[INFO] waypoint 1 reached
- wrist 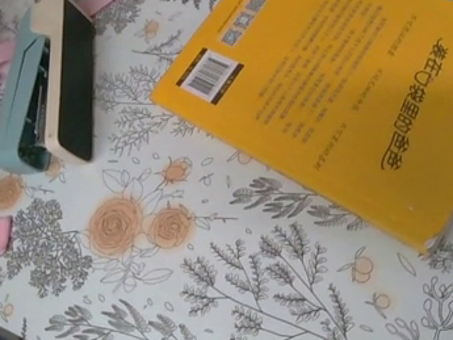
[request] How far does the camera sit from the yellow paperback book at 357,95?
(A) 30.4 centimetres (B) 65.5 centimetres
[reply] A
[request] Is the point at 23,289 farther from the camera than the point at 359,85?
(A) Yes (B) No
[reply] A
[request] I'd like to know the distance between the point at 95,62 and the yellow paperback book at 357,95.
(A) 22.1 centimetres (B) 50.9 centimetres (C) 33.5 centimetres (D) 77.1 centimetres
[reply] A
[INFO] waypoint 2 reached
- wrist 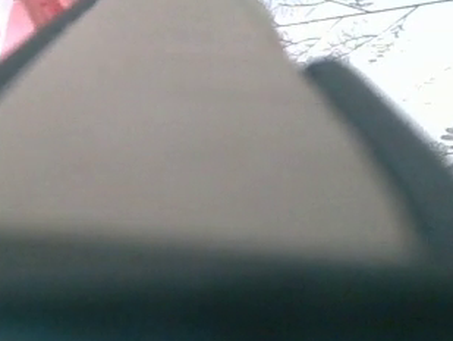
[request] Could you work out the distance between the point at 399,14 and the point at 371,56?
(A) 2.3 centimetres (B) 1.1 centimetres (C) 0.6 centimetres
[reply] A
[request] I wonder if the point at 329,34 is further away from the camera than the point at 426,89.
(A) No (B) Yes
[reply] B
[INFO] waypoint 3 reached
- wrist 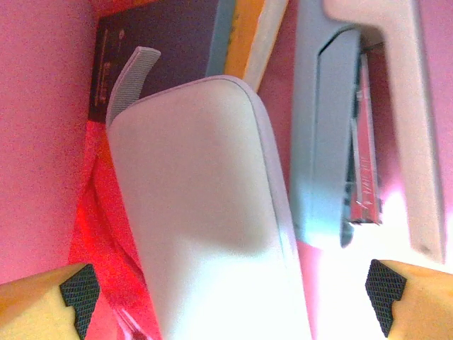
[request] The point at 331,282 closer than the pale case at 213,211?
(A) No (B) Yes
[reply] A
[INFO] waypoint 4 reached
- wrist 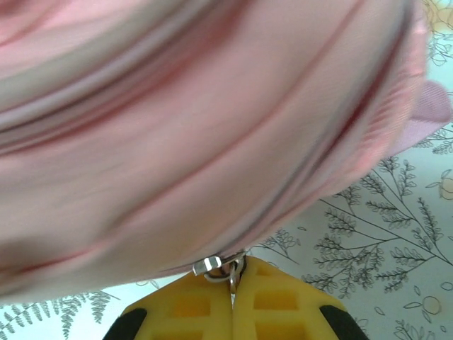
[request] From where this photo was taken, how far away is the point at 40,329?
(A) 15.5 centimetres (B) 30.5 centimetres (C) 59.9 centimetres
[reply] A
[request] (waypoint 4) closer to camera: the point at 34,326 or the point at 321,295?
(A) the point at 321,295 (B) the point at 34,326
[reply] A
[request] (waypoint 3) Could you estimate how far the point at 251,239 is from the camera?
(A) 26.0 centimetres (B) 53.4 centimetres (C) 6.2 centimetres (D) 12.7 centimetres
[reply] D
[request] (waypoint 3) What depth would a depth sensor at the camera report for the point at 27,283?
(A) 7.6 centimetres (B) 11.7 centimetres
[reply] A
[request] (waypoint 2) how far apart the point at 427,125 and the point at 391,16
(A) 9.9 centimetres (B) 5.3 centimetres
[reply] B
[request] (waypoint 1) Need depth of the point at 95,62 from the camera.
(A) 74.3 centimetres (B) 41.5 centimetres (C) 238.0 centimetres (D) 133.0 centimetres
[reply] B
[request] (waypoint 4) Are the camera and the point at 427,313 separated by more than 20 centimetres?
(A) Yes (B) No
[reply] B
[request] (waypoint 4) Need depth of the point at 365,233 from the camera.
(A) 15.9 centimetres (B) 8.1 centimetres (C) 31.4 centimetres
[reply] A
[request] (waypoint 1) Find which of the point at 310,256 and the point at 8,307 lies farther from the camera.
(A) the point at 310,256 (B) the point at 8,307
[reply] B
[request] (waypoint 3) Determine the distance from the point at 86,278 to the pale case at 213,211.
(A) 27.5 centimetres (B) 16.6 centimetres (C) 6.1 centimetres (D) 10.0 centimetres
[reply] C
